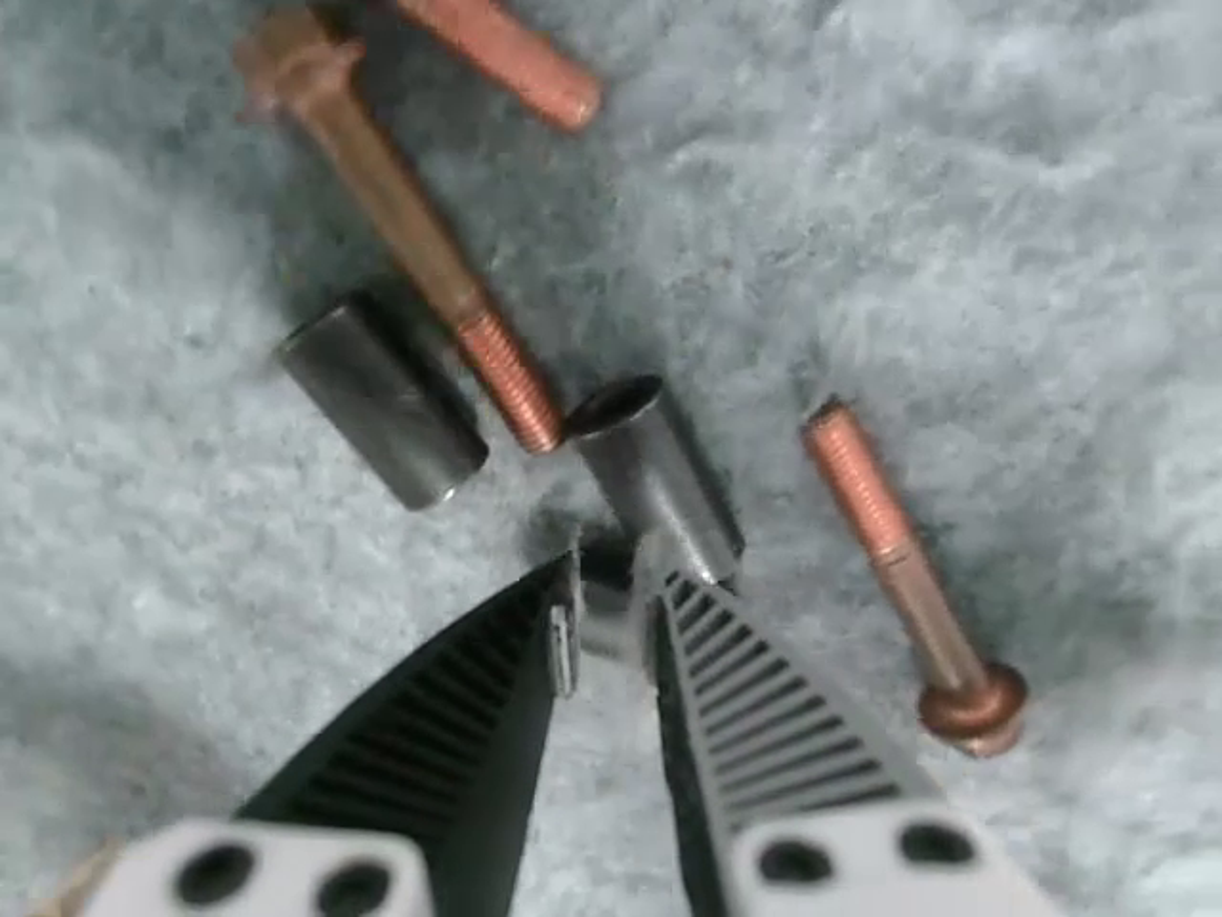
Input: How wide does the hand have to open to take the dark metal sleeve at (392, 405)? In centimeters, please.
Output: The real width of the dark metal sleeve at (392, 405) is roughly 2 cm.
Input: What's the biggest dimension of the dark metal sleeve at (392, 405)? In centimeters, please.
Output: Tip to tip, the dark metal sleeve at (392, 405) measures about 3 cm.
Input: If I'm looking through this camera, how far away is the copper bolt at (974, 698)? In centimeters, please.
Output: From the viewpoint of this photo, the copper bolt at (974, 698) is 16 cm away.
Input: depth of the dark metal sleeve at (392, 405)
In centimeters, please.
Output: Measured from the camera, the dark metal sleeve at (392, 405) is 14 cm away.
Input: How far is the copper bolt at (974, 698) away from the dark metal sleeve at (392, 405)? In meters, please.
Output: From the copper bolt at (974, 698) to the dark metal sleeve at (392, 405) it is 0.12 m.
